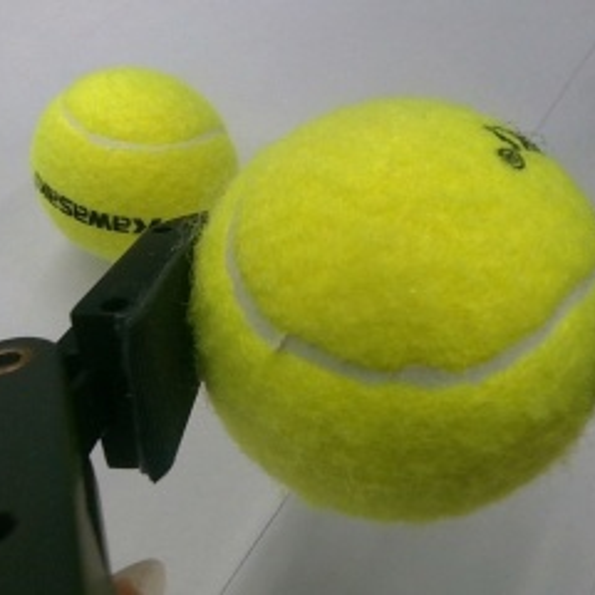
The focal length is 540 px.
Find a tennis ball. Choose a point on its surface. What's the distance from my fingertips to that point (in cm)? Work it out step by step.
Where the fingertips would meet: at (380, 274), depth ≈ 10.8 cm
Tennis ball: at (405, 311), depth ≈ 7.4 cm
Forward = object depth - fingertip depth = 7.4 - 10.8 = -3.4 cm
Right of the fingertips ≈ 0.2 cm
Down from the fingertips ≈ 0.6 cm
Total distance = √(forward² + right² + down²) = √((-3.4)² + 0.2² + 0.6²) = 3.5 cm
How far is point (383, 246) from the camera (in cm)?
7.5
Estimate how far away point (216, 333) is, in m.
0.09
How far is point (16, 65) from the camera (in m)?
0.26
